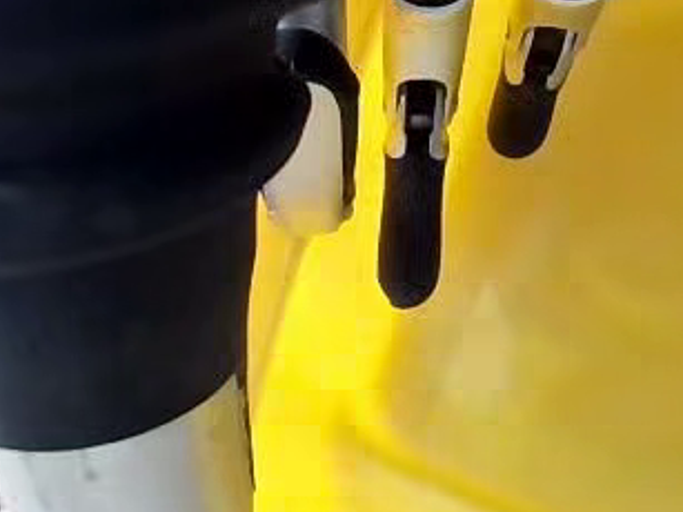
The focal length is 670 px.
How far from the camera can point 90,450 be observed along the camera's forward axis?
0.06 metres

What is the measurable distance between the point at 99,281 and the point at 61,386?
0.033 ft

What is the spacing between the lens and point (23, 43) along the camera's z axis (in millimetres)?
43

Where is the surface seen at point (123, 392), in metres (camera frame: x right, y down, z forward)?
(-0.019, 0.012, 0.058)

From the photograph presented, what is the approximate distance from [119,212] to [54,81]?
10mm

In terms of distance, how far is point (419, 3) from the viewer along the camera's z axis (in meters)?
0.12

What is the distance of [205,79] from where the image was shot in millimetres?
51

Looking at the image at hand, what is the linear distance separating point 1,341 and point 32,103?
0.065ft

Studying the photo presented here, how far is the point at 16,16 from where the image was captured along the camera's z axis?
4.2 centimetres

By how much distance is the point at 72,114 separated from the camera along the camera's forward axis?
47 millimetres

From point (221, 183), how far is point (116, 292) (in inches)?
0.48

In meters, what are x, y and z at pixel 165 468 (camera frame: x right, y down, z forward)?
(-0.017, 0.020, 0.063)

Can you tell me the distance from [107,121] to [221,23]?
1.1 cm

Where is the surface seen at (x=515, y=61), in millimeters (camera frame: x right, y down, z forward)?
(34, -38, 132)

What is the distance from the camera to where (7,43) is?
1.67 inches

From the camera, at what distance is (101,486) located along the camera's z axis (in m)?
0.06

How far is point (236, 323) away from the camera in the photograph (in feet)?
0.20

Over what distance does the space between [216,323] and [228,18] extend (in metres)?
0.03
